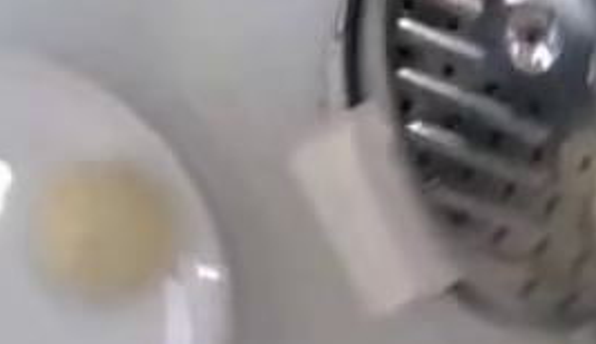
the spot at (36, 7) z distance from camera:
49 centimeters
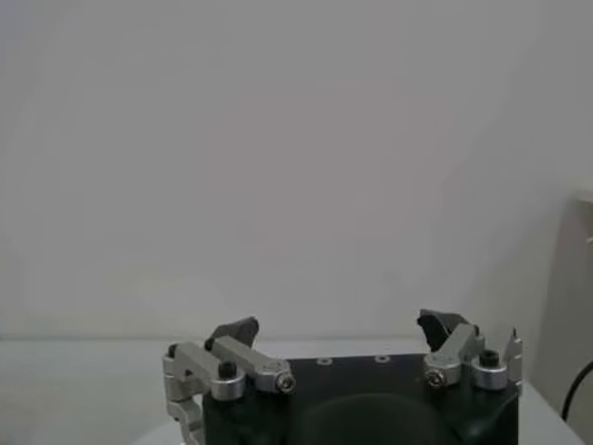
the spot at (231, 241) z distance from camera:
56 centimeters
